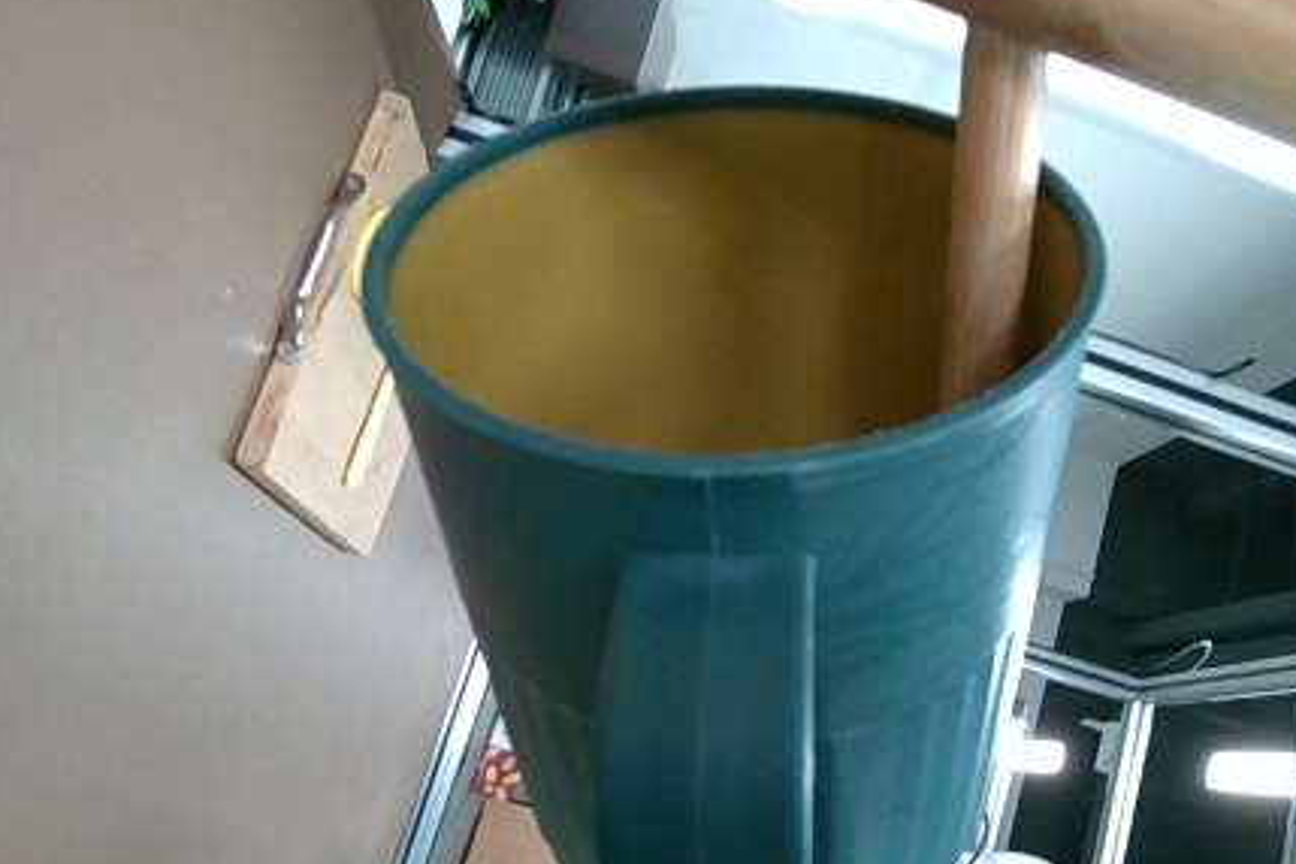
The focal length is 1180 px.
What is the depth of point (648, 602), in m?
0.10
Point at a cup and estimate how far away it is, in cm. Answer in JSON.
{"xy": [741, 563], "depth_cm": 10.1}
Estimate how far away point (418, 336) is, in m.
0.13
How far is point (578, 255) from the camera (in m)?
0.15
